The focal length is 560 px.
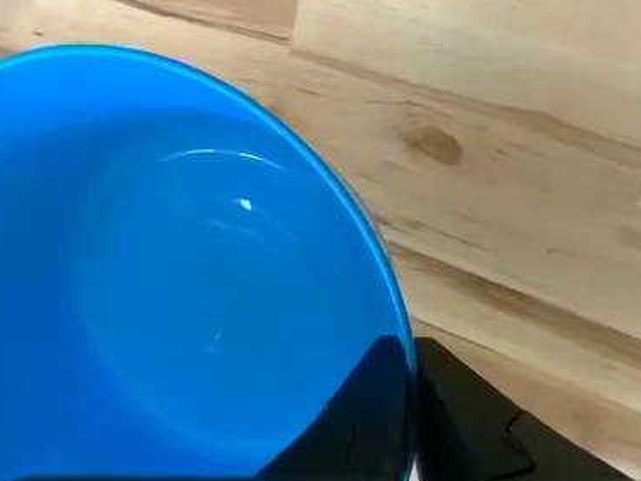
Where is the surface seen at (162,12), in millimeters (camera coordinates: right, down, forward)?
(-104, -150, 385)

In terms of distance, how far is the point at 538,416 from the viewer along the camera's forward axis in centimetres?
34.6

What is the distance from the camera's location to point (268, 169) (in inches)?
5.59

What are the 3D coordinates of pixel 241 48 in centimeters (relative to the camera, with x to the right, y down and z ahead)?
(-4.9, -12.1, 36.5)

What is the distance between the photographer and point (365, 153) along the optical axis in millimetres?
347

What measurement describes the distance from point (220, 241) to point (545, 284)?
0.759ft

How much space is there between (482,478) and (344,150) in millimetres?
305

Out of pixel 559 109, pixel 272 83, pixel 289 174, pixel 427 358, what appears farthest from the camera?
pixel 272 83

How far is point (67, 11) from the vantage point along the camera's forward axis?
424 millimetres

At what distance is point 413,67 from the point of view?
1.040 feet

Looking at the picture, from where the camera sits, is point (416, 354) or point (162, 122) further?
point (162, 122)

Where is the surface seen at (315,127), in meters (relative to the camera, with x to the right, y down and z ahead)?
(-0.002, -0.071, 0.358)

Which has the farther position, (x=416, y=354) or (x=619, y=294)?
(x=619, y=294)

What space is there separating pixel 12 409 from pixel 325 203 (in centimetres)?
9.9

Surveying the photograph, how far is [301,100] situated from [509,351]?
0.675 feet

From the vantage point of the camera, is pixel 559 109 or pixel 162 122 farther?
pixel 559 109

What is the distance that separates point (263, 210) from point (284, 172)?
12 mm

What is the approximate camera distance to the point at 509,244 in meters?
0.32

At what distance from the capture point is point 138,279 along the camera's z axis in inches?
6.34

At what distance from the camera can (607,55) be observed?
0.27 m

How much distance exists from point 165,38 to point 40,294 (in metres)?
0.28

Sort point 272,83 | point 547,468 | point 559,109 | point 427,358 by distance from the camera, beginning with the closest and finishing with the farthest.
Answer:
point 547,468 < point 427,358 < point 559,109 < point 272,83

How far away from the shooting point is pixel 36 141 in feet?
0.45
